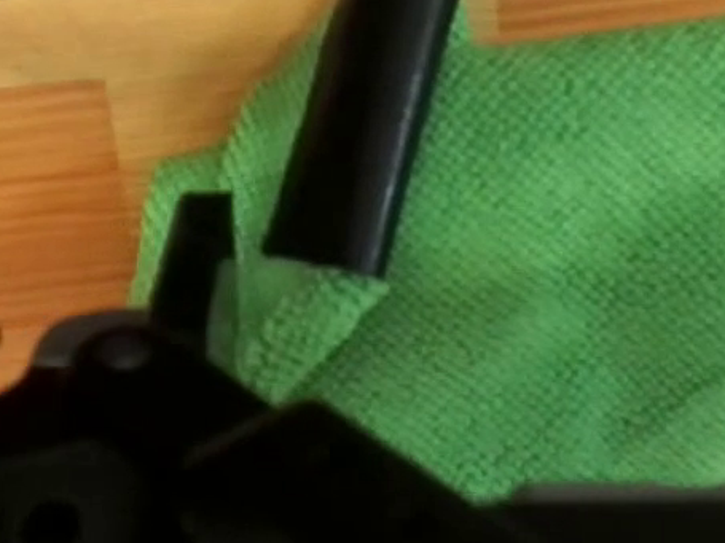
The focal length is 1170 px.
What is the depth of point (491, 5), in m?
0.209
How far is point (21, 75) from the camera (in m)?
0.207
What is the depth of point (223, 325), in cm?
13.3
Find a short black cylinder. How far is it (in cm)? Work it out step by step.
Pixel: (368, 125)
Endpoints: (306, 100), (422, 132)
Apparent size = √((422 − 306)² + (132 − 100)²) = 120 px
Actual size ≈ 2.0 cm
Distance = focal length × actual size ÷ apparent size = 1170 × 2.0 ÷ 120 = 19.5 cm
